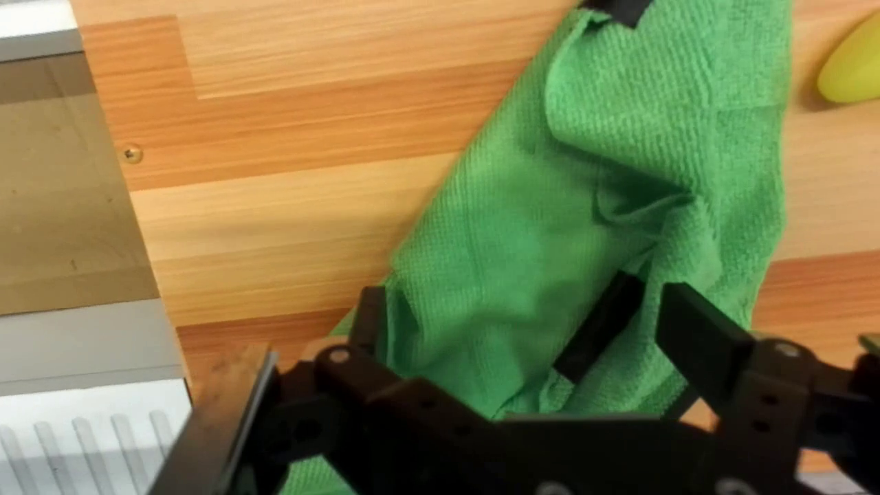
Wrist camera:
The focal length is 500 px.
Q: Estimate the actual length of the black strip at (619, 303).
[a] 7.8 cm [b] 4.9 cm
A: [b] 4.9 cm
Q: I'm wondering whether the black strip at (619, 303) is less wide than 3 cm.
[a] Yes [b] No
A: [a] Yes
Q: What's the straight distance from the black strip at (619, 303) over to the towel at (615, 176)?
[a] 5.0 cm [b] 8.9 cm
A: [a] 5.0 cm
